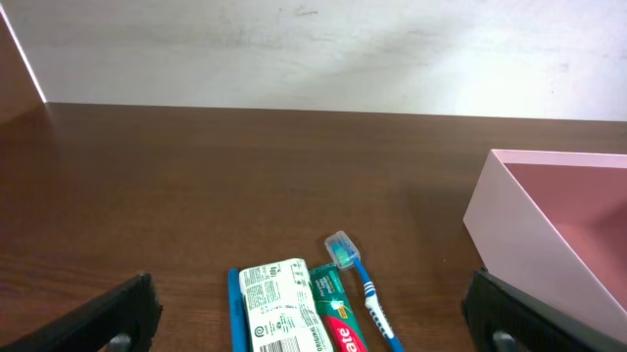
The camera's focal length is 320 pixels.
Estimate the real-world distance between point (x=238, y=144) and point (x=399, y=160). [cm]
24.6 cm
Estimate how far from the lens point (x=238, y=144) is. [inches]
19.6 in
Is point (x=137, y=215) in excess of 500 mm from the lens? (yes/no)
No
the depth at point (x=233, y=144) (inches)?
19.5 in
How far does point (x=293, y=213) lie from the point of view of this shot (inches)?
14.4 in
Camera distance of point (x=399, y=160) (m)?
0.466 m
